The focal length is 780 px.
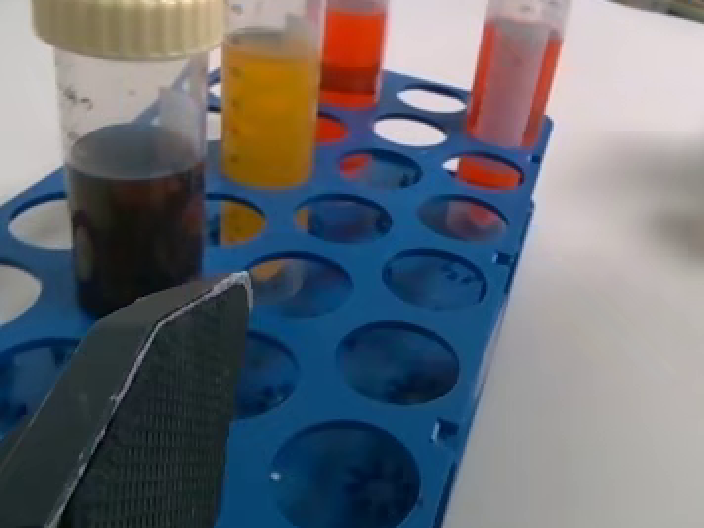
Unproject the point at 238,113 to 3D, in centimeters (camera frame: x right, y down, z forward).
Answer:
(-3.2, -4.3, 22.6)

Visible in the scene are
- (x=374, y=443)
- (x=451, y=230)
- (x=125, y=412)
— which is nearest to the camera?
(x=125, y=412)

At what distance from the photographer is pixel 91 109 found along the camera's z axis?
0.500ft

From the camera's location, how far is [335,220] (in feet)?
0.781

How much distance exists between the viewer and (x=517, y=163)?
26.9 cm

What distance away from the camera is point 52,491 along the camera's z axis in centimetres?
6.1

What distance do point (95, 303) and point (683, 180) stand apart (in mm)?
292

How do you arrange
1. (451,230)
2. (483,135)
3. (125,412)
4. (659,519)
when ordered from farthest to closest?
(483,135)
(451,230)
(659,519)
(125,412)

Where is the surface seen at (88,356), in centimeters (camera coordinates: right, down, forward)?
(-2.4, 0.8, 7.4)

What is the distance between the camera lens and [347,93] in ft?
0.959

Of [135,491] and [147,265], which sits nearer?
[135,491]

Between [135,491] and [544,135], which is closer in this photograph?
[135,491]

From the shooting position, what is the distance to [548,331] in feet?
0.866

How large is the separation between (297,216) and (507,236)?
61mm

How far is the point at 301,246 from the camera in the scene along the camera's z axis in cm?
21.2

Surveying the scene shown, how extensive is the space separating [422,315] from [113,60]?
3.59 inches

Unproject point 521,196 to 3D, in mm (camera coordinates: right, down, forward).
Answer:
(55, -22, 248)

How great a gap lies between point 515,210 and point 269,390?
104 millimetres

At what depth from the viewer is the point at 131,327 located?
0.077m

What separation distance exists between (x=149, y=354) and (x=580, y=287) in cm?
23.7

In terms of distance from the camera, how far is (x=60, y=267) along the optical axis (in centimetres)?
19.3

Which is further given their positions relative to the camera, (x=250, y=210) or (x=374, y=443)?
(x=250, y=210)

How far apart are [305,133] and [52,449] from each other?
17.8cm
